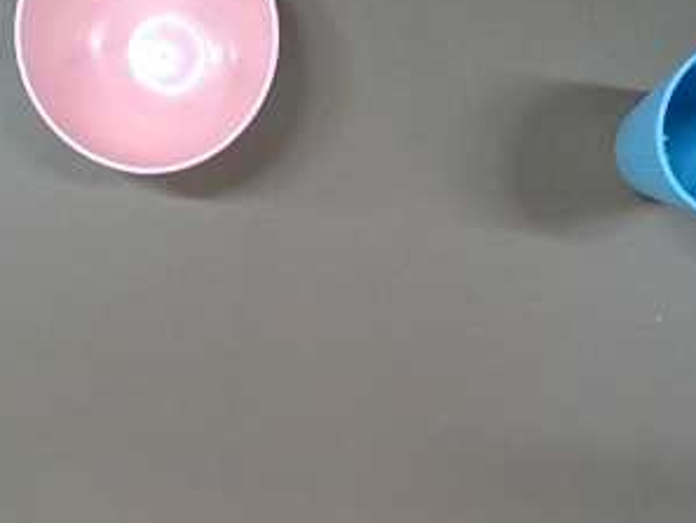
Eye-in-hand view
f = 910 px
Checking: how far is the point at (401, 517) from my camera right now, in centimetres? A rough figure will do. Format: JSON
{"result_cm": 54}
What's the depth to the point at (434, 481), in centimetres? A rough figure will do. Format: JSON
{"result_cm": 54}
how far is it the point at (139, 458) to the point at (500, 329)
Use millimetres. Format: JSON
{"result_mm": 228}
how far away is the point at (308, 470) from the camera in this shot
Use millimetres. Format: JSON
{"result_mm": 534}
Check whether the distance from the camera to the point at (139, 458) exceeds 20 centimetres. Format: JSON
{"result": true}
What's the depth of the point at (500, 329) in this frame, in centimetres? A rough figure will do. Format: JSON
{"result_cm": 53}
